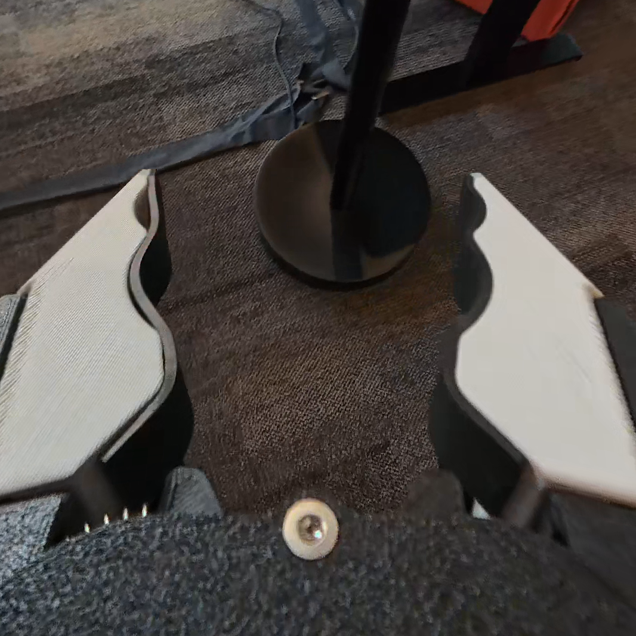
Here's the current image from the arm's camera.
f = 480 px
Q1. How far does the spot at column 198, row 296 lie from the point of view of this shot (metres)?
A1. 1.010 metres

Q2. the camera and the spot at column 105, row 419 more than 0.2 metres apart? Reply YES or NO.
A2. NO

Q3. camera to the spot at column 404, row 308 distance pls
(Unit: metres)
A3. 1.028 metres

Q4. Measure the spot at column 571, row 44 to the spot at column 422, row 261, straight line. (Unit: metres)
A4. 0.715 metres

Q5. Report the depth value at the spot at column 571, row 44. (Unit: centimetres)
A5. 112.2 centimetres

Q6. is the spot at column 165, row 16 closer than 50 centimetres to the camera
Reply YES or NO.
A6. NO

